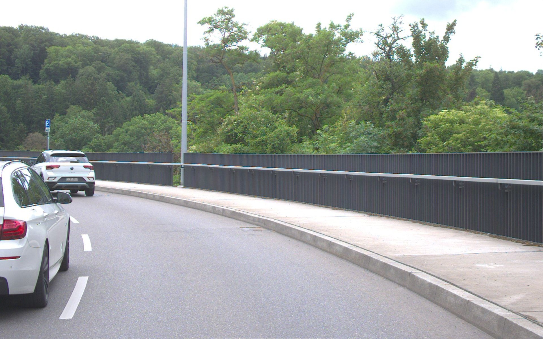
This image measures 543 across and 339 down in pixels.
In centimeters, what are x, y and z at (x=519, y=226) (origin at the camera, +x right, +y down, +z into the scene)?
(372, 89, 1444)

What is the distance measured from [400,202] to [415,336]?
1195cm

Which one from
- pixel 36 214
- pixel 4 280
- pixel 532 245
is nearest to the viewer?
pixel 4 280

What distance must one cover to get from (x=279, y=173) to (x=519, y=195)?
559 inches

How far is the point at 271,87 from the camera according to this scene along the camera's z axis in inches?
1826

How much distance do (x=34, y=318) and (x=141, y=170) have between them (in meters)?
33.7

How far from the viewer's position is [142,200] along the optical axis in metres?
30.3

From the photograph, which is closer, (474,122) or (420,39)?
(474,122)

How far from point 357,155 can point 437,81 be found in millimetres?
3003

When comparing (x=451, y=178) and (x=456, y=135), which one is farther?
(x=456, y=135)

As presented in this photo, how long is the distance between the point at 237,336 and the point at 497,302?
239 centimetres

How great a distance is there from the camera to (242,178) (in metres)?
31.8

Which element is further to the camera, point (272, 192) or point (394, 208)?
point (272, 192)

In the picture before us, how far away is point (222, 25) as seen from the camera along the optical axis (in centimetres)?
4780

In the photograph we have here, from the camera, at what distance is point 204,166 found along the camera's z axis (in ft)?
116

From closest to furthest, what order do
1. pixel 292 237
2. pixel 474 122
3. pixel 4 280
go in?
1. pixel 4 280
2. pixel 292 237
3. pixel 474 122

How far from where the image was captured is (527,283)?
9.92 m

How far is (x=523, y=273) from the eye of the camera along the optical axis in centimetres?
1080

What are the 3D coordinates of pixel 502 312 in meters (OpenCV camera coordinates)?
(1.97, 1.23, 8.19)

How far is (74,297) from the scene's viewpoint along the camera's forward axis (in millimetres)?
10301

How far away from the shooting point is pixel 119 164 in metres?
44.7

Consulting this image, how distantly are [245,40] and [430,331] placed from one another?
41.0 meters

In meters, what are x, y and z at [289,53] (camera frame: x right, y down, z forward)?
(0.95, -5.45, 47.08)
